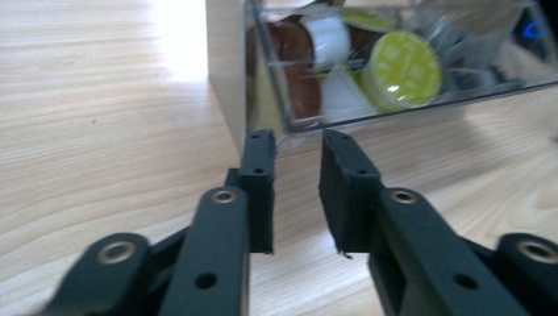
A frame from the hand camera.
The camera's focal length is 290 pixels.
(1) Please tell me the depth of the point at (486, 219) as seen from the camera.
Solution: 237 mm.
(2) Is the gap between the camera and the point at (227, 112) smaller than 490 mm? Answer yes or no.
Solution: Yes.
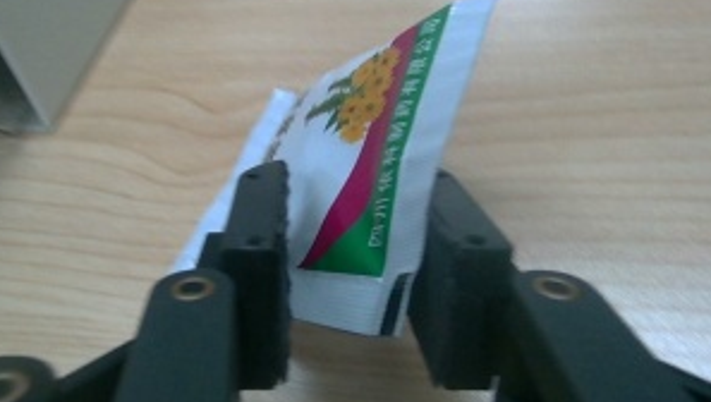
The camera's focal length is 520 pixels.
(3) Please tell me the depth of the point at (211, 178) as seen from the camera.
Solution: 157 mm.
(4) Is the gap between the camera and the point at (281, 340) smaller than 200 mm? Answer yes or no.
Solution: Yes.
